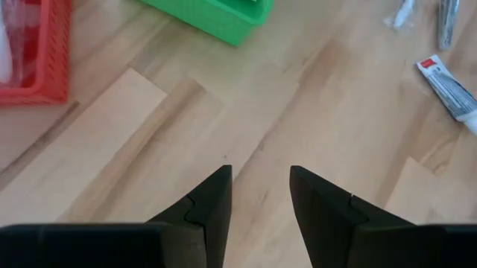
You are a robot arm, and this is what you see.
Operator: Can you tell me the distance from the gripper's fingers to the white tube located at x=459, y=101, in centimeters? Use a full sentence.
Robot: From the end effector fingertips to the white tube located at x=459, y=101 it is 28.5 centimeters.
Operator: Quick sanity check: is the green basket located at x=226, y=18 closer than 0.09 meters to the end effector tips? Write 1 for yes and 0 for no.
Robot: 0
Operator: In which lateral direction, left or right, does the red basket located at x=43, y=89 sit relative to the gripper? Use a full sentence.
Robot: From the hand's current position, the red basket located at x=43, y=89 is to the left.
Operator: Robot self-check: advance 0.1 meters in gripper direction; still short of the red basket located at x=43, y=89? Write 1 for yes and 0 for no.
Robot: 0
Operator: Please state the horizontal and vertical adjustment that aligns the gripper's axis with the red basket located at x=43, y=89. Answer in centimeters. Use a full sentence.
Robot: The sideways and vertical offset from the gripper's axis to the red basket located at x=43, y=89 is 13.6 centimeters left and 3.1 centimeters up.
